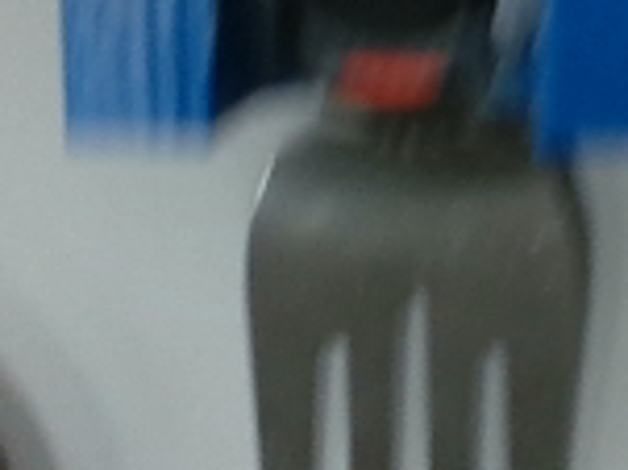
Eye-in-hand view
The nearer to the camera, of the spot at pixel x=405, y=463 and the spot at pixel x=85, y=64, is the spot at pixel x=85, y=64.
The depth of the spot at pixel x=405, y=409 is 6.9 in.
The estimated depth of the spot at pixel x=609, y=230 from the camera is 6.2 in.
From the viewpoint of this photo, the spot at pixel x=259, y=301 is 6.4 in away.
